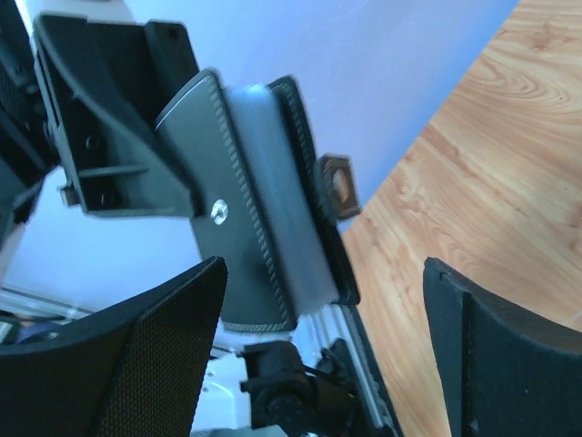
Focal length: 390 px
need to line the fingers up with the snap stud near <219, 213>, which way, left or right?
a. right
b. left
b.

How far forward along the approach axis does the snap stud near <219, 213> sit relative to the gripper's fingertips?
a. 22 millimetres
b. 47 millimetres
a.

